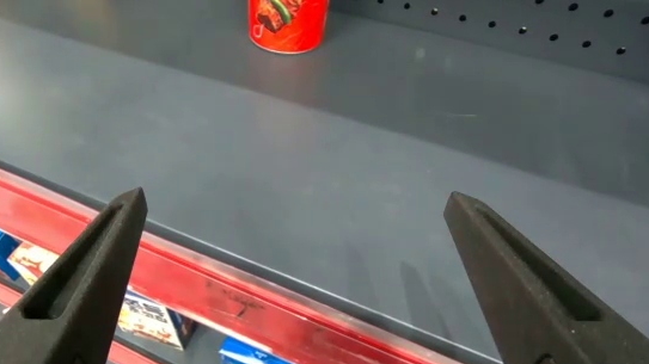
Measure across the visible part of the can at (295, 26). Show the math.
Physical span ≈ 6.7 cm
Edge pixels: (249, 26), (324, 26)
Span in pixels = 324 - 249 = 75 px
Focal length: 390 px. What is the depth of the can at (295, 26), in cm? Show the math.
Depth = focal length · physical span / span in pixels = 390 · 6.7 / 75 = 34.8 cm
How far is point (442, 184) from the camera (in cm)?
25.7
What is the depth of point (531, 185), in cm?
25.9
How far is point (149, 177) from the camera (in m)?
0.256
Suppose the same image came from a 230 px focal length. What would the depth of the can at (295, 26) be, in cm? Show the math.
Depth = focal length · physical span / span in pixels = 230 · 6.7 / 75 = 20.5 cm
